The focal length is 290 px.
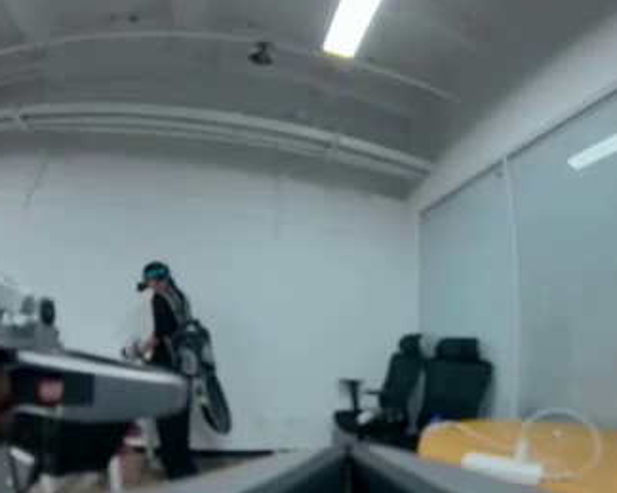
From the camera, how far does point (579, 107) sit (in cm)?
111.6

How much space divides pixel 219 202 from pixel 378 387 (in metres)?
2.226

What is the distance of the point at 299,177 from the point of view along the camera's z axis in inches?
111.57

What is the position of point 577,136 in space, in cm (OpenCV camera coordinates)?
(139.2, -67.6, 114.2)

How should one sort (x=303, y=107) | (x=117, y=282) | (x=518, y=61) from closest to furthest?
(x=518, y=61) < (x=117, y=282) < (x=303, y=107)

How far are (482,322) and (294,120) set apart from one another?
7.875 feet

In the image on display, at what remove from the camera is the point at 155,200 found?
252.7 cm

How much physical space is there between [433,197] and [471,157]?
542 mm

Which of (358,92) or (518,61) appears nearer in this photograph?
(518,61)

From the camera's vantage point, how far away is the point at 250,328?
7.687 ft

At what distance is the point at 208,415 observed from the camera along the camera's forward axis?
158.4cm

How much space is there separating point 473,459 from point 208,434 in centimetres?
218.5

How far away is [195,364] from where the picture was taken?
1.622 meters

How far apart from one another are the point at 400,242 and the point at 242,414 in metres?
2.186

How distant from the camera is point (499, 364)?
1414mm

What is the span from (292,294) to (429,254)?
1272 mm

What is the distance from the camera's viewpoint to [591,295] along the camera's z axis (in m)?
0.952

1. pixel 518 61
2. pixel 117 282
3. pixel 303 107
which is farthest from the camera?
pixel 303 107

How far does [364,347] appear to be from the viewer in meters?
2.438

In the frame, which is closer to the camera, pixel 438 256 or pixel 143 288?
pixel 143 288

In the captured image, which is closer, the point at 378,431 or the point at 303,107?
the point at 378,431

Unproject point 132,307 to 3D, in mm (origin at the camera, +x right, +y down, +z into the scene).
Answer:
(-1500, 458, 2235)

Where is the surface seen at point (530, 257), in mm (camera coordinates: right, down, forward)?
(1263, 16, 1369)
